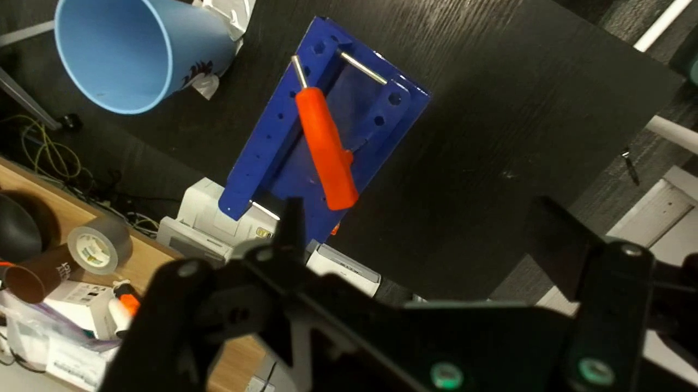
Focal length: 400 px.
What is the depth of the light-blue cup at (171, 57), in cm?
32.7
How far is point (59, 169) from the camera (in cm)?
173.6
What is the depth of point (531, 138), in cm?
37.8
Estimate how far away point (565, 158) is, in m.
0.380
